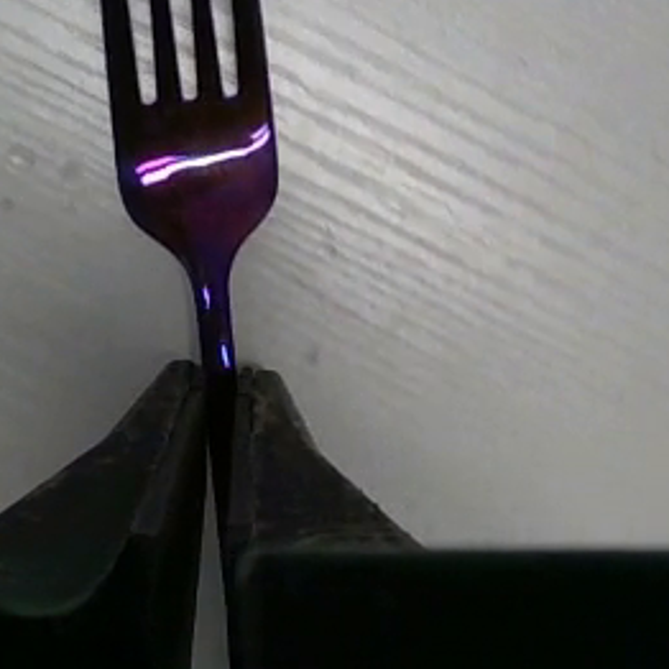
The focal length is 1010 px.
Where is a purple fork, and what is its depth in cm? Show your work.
Pixel: (195, 159)
Endpoints: (115, 165), (273, 149)
Apparent size = sqrt((273 - 115)^2 + (165 - 149)^2) = 159 px
Real size ≈ 2.2 cm
Depth = focal length * real size / apparent size = 1010 * 2.2 / 159 = 14.0 cm
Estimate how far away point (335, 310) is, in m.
0.151
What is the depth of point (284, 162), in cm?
14.8
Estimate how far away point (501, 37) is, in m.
0.149
